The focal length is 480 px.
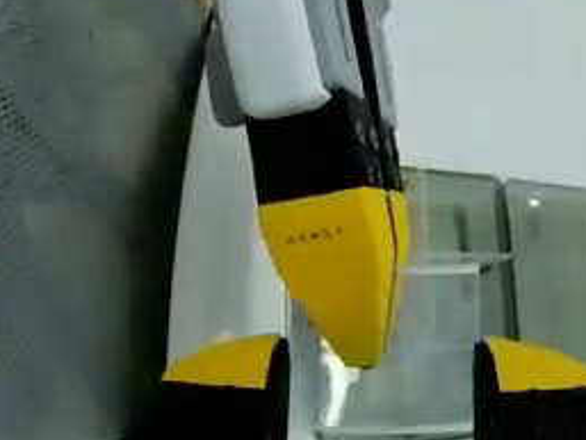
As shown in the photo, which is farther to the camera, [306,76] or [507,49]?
[507,49]

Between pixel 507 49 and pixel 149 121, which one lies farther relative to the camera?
pixel 507 49

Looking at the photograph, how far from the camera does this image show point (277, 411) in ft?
0.289

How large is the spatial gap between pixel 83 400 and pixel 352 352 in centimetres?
18.7

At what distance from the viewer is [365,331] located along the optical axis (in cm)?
11.6

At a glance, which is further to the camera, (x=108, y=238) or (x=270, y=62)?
(x=108, y=238)

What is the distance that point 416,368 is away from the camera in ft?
0.947

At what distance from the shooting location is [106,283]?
10.67 inches

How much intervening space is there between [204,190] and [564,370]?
0.834 feet

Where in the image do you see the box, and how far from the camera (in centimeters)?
[564,263], 29.9 centimeters

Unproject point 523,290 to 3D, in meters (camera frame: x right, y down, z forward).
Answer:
(0.146, 0.051, 0.287)

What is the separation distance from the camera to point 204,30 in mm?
342

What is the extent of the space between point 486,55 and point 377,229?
1.104 feet

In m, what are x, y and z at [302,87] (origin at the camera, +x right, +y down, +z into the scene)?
(0.002, -0.028, 0.099)

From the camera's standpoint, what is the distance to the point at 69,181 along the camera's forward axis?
0.810ft

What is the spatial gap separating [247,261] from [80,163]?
0.377ft

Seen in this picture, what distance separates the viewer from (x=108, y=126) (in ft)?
0.884

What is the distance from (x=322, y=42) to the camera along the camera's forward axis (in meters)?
0.097
